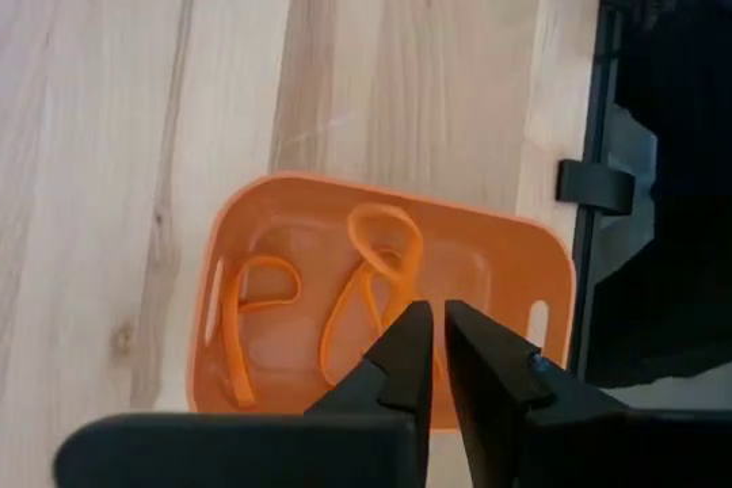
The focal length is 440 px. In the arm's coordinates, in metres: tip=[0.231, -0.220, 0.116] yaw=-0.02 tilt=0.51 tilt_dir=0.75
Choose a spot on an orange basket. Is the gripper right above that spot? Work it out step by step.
Orange basket: at (301, 332)
Where the gripper would land: (328, 286)
Offset right in the picture ~ -0.013 m
Offset up in the picture ~ -0.022 m
Picture right, in the arm's axes = (cos(yaw), sin(yaw)) = (cos(-0.02), sin(-0.02)) = (1.000, -0.020)
Picture up, in the arm's axes = (-sin(yaw), cos(yaw)) = (0.020, 1.000)
Move = offset right * picture right + offset up * picture up = -0.013 * (1.000, -0.020) + (-0.022) * (0.020, 1.000) = (-0.013, -0.022) m
Goal = tip + move = (0.231, -0.220) + (-0.013, -0.022) = (0.218, -0.242) m
Distance to move = sqrt((-0.013)**2 + (-0.022)**2) = 0.026 m
Lined up (within 0.02 m)? 0.026 >= 0.02, so no
